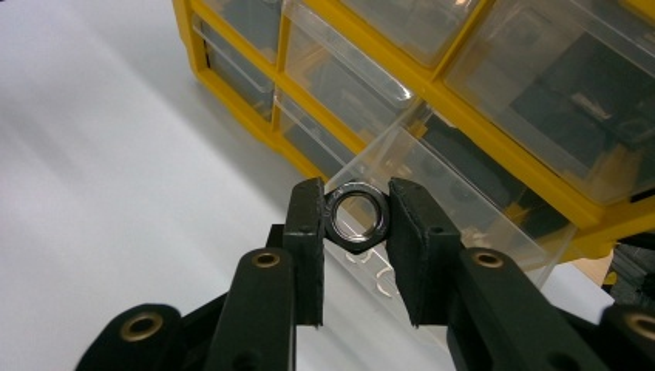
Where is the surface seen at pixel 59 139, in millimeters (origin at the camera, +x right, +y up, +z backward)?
(-289, 49, -360)

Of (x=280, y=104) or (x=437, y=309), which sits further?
(x=280, y=104)

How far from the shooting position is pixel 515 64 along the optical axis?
0.547 feet

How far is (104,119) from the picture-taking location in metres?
0.380

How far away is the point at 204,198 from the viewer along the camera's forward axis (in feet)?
1.192

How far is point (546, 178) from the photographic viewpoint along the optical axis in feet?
0.607

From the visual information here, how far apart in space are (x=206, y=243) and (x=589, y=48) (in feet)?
1.088

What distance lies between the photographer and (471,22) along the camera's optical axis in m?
0.166

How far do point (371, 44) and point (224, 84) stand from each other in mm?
249

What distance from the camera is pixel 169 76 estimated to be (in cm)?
42.2

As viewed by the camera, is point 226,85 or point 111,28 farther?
point 111,28

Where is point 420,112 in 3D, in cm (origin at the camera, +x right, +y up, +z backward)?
(6.4, 5.0, -22.7)

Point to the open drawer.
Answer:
(454, 209)

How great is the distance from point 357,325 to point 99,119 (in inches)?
14.31

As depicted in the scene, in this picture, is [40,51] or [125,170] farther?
[40,51]

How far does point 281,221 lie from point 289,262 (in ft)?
0.991

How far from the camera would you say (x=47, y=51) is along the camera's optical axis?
0.404m

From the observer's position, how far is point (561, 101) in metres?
0.162

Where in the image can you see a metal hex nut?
(371, 232)
